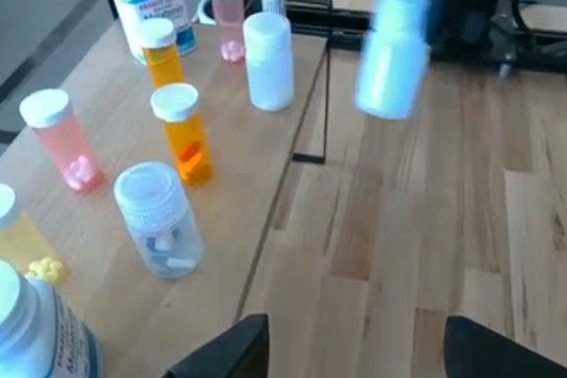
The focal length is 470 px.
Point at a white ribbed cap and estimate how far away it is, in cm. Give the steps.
Pixel: (150, 195)
Edges: (138, 164), (163, 229)
Apparent span = √((163 - 138)² + (229 - 164)²) = 70 px
Real span ≈ 3.4 cm
Depth = focal length × real span / apparent span = 470 × 3.4 / 70 = 22.8 cm
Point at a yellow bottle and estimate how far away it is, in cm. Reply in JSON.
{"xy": [176, 98], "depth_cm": 27.1}
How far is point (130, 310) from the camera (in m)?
0.258
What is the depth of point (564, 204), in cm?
50.2
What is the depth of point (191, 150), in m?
0.301
